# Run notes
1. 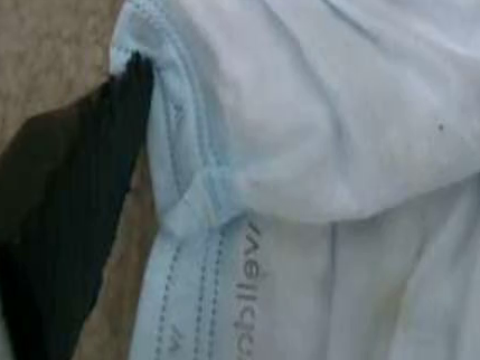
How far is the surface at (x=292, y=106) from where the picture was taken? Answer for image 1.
5.1 in.
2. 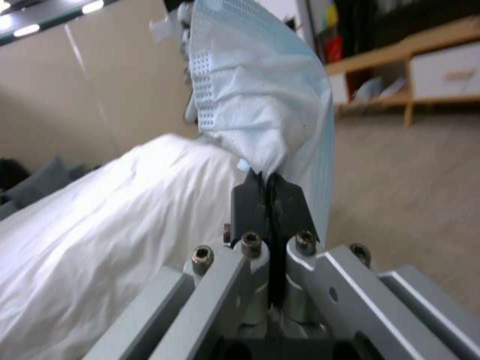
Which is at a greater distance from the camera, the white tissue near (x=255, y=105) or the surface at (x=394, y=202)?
The surface at (x=394, y=202).
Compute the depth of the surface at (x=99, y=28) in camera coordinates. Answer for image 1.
4.9 in.
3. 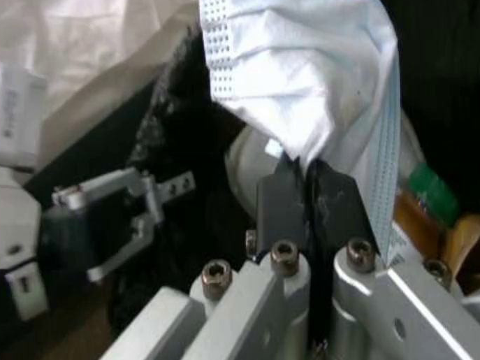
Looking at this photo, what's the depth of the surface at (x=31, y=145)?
8.0 in.
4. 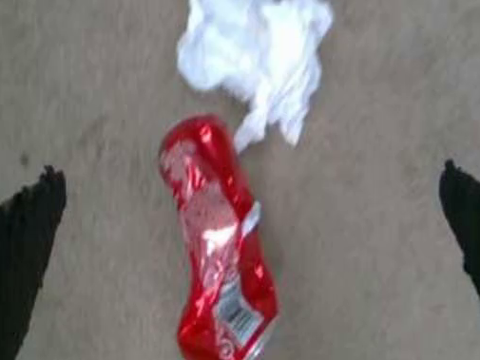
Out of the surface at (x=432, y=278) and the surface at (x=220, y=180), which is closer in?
The surface at (x=220, y=180).
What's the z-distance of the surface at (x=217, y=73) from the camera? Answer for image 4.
13.3 in.
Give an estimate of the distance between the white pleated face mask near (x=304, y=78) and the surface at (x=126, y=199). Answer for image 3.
5.2 in.
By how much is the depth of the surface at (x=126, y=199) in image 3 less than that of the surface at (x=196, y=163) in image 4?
3.1 in.
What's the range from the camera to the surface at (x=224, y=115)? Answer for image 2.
5.3 in.
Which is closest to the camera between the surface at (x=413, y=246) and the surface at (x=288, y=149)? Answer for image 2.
The surface at (x=288, y=149).
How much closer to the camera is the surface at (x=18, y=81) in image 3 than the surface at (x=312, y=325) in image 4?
5.1 in.
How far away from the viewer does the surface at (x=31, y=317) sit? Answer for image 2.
20.2 in.
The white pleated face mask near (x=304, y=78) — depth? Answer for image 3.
5.1 in.
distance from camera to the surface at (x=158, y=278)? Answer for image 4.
12.9 in.
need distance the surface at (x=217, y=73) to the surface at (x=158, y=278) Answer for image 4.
4.7 in.
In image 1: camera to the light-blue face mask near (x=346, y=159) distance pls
5.1 in.
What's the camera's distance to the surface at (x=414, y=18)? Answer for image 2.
61.8 in.
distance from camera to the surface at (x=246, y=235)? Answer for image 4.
11.1 in.
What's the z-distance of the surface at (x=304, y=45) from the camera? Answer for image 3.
5.2 in.
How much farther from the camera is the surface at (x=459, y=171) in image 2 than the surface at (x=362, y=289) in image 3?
41.1 in.
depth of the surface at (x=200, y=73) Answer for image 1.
5.0 in.
